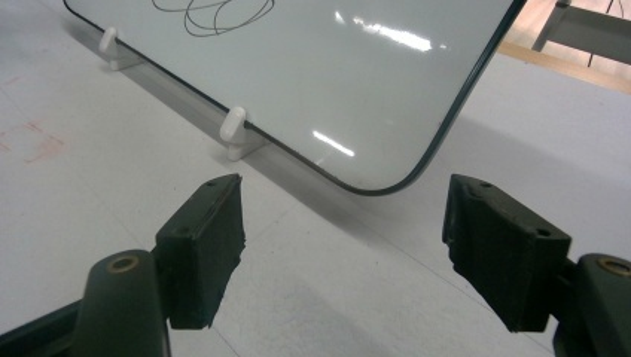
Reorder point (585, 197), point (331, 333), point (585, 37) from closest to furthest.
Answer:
point (331, 333) → point (585, 197) → point (585, 37)

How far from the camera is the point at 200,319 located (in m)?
0.072

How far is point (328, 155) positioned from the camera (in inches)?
6.89

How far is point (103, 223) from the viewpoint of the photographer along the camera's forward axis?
0.178m

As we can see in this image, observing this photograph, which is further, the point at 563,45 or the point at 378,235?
the point at 563,45

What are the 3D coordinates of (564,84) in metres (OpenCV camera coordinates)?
(0.250, -0.095, 0.319)

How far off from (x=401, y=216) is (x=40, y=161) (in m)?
0.232

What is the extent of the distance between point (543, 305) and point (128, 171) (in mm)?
219

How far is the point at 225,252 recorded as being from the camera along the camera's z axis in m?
0.085

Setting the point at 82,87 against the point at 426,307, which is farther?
the point at 82,87

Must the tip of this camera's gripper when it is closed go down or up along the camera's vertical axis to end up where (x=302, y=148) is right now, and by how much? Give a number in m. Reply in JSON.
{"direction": "up", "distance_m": 0.026}

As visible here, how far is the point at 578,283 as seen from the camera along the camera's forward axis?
0.208 feet

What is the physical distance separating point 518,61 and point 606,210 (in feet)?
0.684

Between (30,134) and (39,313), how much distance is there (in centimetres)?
14.5

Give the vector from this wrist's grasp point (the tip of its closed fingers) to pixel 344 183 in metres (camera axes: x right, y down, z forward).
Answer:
(0.007, -0.006, 0.058)

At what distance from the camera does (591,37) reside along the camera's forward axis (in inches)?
53.02

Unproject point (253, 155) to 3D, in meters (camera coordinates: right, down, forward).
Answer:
(-0.041, -0.016, 0.220)

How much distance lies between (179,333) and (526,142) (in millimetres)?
270

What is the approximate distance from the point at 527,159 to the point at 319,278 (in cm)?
18.5

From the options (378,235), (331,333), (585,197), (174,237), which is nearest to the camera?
(174,237)

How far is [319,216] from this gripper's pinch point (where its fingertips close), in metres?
0.077

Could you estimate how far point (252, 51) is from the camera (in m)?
0.203

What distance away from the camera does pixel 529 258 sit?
69 mm

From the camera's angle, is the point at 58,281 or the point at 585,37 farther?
the point at 585,37

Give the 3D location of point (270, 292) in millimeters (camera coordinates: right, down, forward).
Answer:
(-21, 54, 155)

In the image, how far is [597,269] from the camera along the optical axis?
6.2 cm

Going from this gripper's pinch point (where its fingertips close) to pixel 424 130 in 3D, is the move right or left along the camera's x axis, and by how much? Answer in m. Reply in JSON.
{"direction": "right", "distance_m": 0.044}
